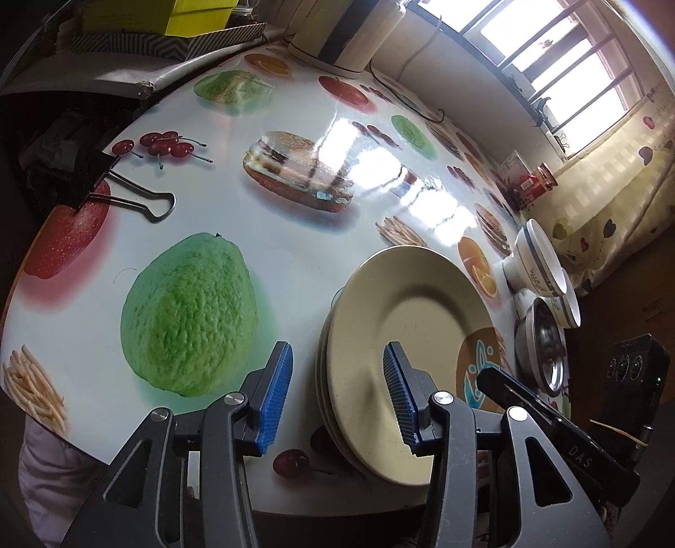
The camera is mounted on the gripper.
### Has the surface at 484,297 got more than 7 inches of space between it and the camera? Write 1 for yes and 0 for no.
1

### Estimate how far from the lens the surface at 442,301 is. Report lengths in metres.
0.167 metres, roughly.

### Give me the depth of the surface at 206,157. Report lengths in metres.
Approximately 0.156 metres.

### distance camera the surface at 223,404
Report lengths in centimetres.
I'd say 7.2 centimetres.

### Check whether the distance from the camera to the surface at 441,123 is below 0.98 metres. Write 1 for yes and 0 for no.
1

